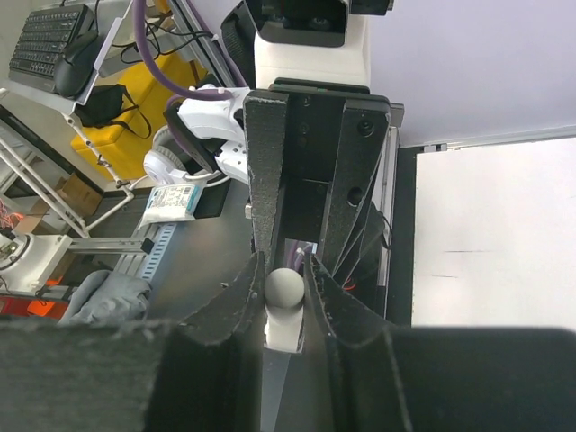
In this picture, how far from the camera is the spot at pixel (405, 120), in mm? 680 millimeters
In this picture, how far from the camera is the spot at pixel (182, 261), in mm? 710 millimeters
In this picture, how far from the camera is the spot at pixel (274, 107), in mm? 166 millimeters
In this picture, how far from the camera is the spot at pixel (253, 283), in mm? 108 millimeters
In this picture, how far from the camera is the spot at pixel (10, 101), in mm? 2173 millimeters
